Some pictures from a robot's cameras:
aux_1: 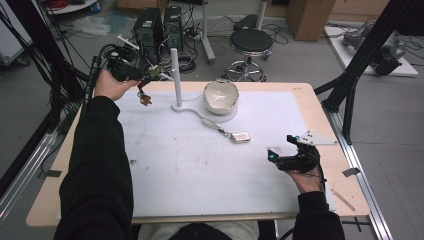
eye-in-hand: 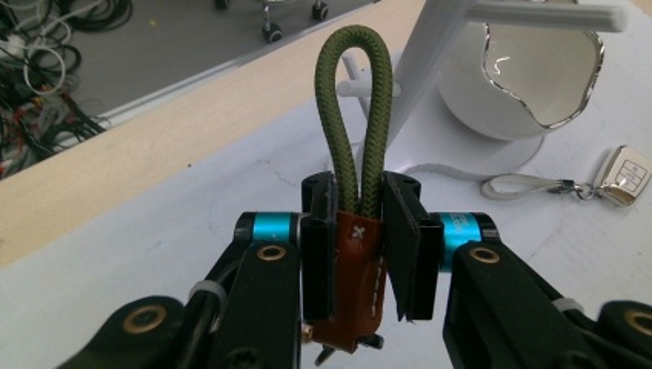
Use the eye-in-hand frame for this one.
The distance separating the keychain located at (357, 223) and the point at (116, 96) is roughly 1147 millimeters.
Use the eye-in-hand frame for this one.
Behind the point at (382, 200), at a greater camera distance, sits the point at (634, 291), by 189 millimeters.
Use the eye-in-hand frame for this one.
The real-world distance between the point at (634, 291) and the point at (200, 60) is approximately 1159 millimeters.
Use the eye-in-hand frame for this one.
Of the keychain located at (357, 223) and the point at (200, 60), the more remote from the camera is the point at (200, 60).
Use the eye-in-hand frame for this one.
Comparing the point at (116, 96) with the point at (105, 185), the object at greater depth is the point at (116, 96).
